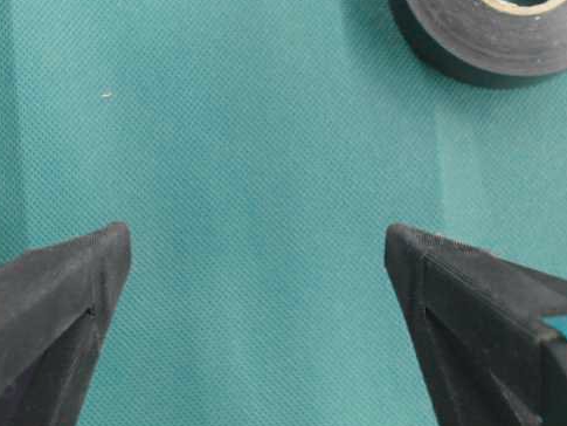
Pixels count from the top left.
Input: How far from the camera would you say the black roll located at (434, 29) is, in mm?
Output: From the viewpoint of this photo, the black roll located at (434, 29) is 205 mm away.
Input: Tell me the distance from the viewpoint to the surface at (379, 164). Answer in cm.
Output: The surface at (379, 164) lies at roughly 22.0 cm from the camera.
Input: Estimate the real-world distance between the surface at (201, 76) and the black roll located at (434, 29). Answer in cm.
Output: The straight-line distance between the surface at (201, 76) and the black roll located at (434, 29) is 6.7 cm.
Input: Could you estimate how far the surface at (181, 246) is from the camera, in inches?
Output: From where the picture was taken, the surface at (181, 246) is about 8.5 in away.
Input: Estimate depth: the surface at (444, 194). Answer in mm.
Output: The z-distance from the camera to the surface at (444, 194) is 221 mm.
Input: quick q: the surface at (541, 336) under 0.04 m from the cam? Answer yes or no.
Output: no
